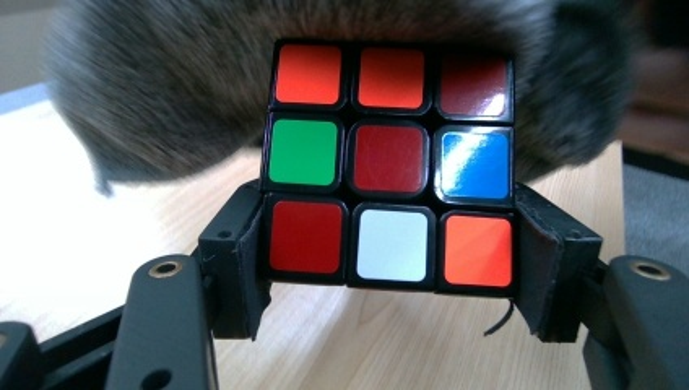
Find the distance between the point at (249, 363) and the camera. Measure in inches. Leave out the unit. 7.0
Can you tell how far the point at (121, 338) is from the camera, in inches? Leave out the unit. 2.1
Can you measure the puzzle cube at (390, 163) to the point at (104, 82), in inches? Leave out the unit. 3.6
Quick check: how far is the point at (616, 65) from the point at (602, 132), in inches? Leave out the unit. 0.7
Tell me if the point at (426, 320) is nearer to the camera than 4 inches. nope
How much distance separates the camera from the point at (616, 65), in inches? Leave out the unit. 3.8
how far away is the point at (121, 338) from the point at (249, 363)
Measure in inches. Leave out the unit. 5.6
